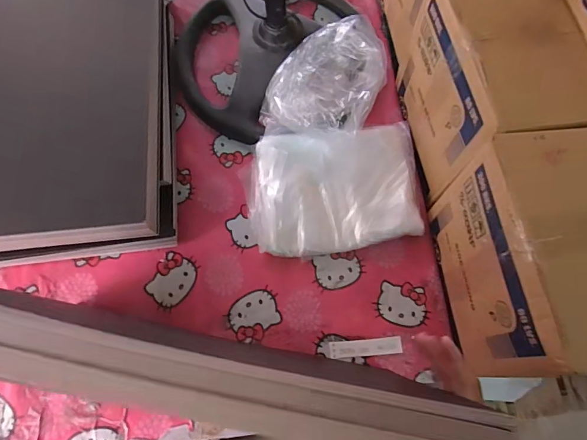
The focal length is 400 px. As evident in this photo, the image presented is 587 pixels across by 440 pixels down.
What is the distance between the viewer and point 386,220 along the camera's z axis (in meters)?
0.670

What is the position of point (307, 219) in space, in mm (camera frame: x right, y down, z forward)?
(25, -2, 685)

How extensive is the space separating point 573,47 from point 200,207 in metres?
0.629

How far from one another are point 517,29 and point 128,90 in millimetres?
834

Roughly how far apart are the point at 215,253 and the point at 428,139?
0.421m

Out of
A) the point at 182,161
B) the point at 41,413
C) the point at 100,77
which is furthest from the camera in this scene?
the point at 100,77

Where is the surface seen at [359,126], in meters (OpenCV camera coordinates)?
(0.114, -0.162, 0.677)

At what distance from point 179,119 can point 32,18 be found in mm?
388

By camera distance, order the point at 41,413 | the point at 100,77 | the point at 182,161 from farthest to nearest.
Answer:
the point at 100,77, the point at 182,161, the point at 41,413

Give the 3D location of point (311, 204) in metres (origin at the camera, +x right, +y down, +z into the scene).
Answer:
(0.033, -0.027, 0.693)

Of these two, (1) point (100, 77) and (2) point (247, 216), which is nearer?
(2) point (247, 216)

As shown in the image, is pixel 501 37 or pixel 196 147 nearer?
pixel 501 37

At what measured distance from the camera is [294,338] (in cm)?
63.6

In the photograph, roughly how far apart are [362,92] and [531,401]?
1.063 metres

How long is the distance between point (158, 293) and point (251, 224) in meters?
0.187

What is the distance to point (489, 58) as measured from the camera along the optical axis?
25.46 inches

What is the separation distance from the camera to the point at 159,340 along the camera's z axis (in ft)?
2.085

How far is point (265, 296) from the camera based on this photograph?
0.660m

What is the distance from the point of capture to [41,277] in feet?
2.201

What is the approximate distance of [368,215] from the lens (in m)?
0.681

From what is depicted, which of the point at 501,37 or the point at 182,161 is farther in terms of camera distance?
the point at 182,161

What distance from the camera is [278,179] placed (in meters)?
0.698

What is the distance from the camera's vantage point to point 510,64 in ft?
2.034
